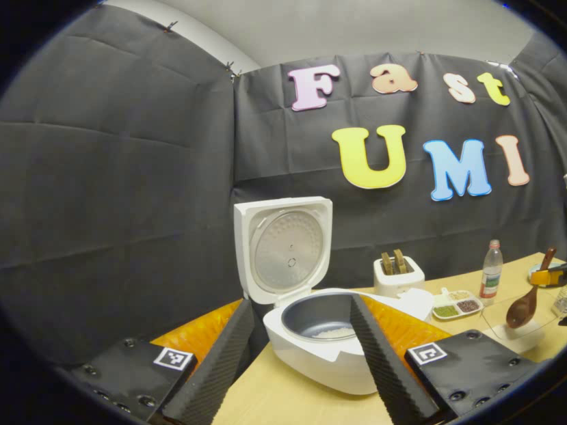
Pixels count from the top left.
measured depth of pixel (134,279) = 58cm
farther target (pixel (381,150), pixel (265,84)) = Pixel (265,84)
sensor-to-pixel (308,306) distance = 49cm
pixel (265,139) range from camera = 110cm
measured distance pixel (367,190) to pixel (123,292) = 108cm
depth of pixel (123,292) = 53cm
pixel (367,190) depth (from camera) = 94cm
